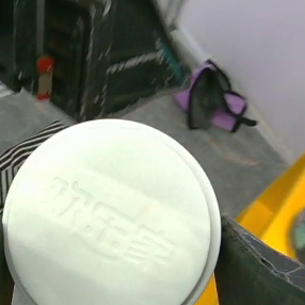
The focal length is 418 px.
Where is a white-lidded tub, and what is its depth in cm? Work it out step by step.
Position in the image: (110, 228)
Endpoints: (3, 231), (220, 231)
Apparent span = 220 - 3 = 217 px
True span: about 6.5 cm
Depth = focal length * true span / apparent span = 418 * 6.5 / 217 = 12.5 cm
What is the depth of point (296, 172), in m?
0.46
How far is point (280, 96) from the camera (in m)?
0.80
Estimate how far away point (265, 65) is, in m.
0.81
